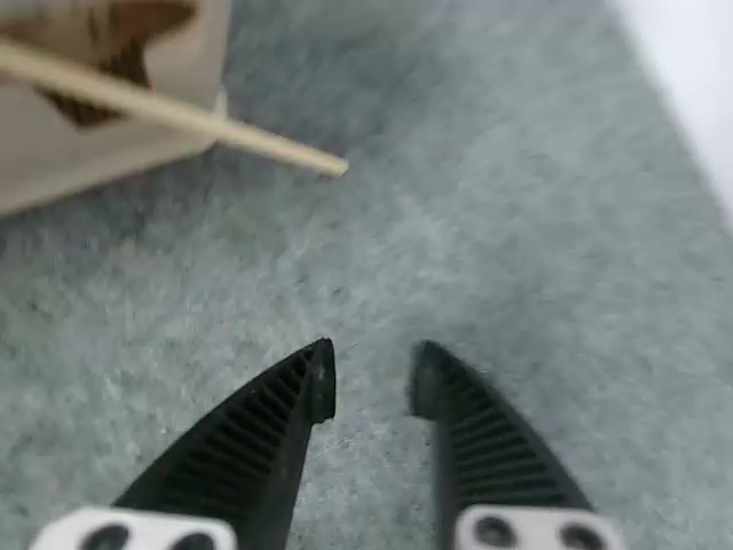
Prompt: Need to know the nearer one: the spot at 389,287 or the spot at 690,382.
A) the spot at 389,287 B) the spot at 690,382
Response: A

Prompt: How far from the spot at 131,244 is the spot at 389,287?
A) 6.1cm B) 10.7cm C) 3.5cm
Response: B

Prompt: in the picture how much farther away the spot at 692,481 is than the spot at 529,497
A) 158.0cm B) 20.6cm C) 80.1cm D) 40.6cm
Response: B

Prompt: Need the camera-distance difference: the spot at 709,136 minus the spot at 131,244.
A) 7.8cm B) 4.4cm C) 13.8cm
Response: A

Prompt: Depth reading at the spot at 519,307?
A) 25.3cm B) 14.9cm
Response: A

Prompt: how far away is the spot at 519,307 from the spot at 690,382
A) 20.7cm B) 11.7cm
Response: B

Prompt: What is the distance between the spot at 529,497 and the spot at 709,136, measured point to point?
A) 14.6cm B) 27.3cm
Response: B

